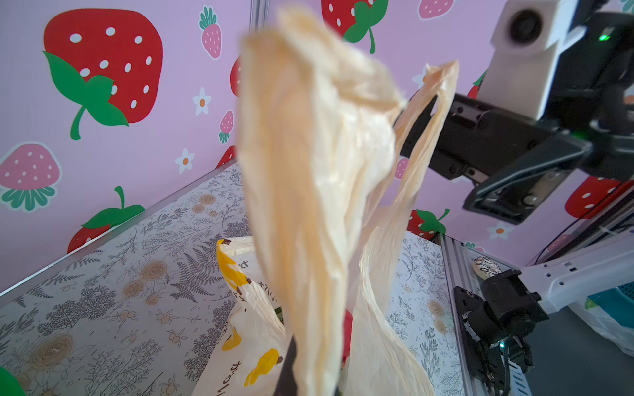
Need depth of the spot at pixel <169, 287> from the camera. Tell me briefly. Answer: Somewhere near 39.5 cm.
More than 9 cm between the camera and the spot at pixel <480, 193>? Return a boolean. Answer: True
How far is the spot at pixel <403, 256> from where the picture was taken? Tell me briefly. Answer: Around 61.1 cm.
